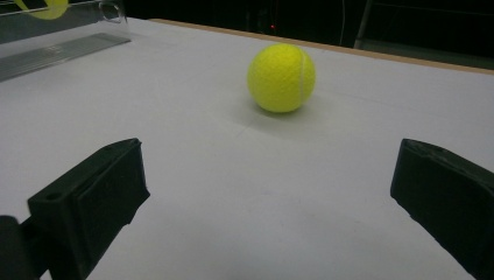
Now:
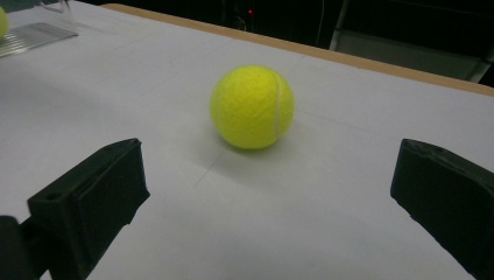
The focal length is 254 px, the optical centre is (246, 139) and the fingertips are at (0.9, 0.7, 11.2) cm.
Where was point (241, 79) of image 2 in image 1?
[273, 52]
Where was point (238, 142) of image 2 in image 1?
[270, 105]
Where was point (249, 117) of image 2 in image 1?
[279, 80]
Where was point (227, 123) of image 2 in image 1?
[262, 86]
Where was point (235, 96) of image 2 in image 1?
[269, 64]
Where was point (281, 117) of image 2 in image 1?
[305, 81]
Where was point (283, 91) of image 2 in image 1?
[306, 61]
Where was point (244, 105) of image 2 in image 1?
[275, 71]
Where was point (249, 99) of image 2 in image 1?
[280, 66]
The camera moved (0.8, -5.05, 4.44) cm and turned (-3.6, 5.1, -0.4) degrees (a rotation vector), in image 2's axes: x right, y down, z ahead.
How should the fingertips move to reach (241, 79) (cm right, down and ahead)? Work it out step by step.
In image 1: (273, 52)
Lens distortion: small
Without the rotation = (273, 52) rotated by (3.6, -5.1, 0.4) degrees = (251, 34)
Shift in y = 34 - 79 = -45 px
Pixels from centre = 34 - 139 = -105 px
Depth = (focal length · move down - pixels from centre · move ahead) / shift = (254 · (-5.05) - (-105) · 4.44) / (-45) = (-1282.7 - (-466.2)) / (-45) = -816.5 / (-45) = 18.1 cm
Right of the camera = (x - centre x) · depth / focal length = (241 - 246) · 18.1 / 254 = -0.4 cm
Down from the camera = (y - centre y) · depth / focal length = (79 - 139) · 18.1 / 254 = -4.3 cm
Offset = (right, down, depth) - fingertips = (-0.4, -4.3, 18.1) - (0.9, 0.7, 11.2) = (-1.3, -5.0, 6.9) cm
Would the fingertips close on that exact spot? no
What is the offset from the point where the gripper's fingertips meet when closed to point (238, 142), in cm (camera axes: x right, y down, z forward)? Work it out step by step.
In image 1: (270, 105)
Lens distortion: small
Without the rotation = (270, 105) rotated by (3.6, -5.1, 0.4) degrees = (248, 89)
Shift in y = 89 - 142 = -53 px
Pixels from centre = 89 - 139 = -50 px
Depth = (focal length · move down - pixels from centre · move ahead) / shift = (254 · (-5.05) - (-50) · 4.44) / (-53) = (-1282.7 - (-222)) / (-53) = -1060.7 / (-53) = 20.0 cm
Right of the camera = (x - centre x) · depth / focal length = (238 - 246) · 20.0 / 254 = -0.6 cm
Down from the camera = (y - centre y) · depth / focal length = (142 - 139) · 20.0 / 254 = 0.2 cm
Offset = (right, down, depth) - fingertips = (-0.6, 0.2, 20.0) - (0.9, 0.7, 11.2) = (-1.5, -0.5, 8.8) cm
Would the fingertips close on that exact spot? no
